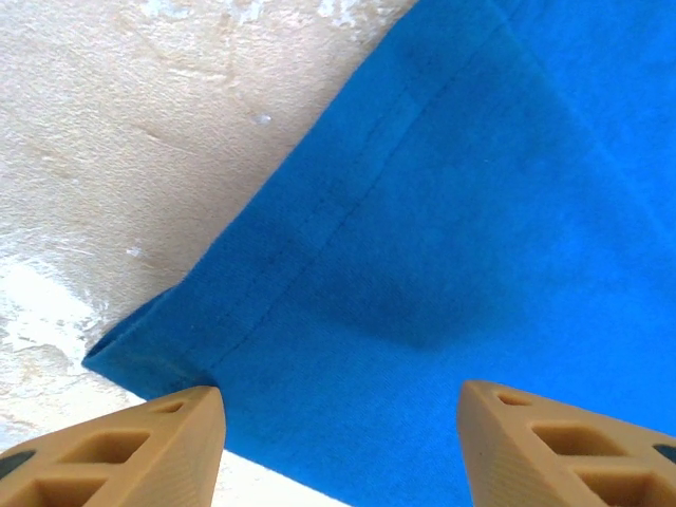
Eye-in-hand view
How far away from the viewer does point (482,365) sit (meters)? approximately 0.125 meters
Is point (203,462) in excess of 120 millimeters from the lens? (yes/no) no
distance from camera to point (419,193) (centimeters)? approximately 10.6 centimeters
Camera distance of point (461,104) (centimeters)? approximately 10.3 centimeters
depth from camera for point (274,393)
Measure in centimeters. approximately 11.0 centimeters
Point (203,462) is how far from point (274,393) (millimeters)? approximately 30 millimeters
